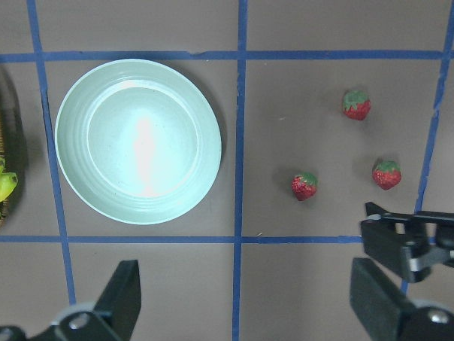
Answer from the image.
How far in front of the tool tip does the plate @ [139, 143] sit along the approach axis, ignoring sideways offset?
Approx. 28.5 centimetres.
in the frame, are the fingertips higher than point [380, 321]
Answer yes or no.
Yes.
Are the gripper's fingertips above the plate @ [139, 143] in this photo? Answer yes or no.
No.
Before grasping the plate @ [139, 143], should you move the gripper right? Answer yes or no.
No.
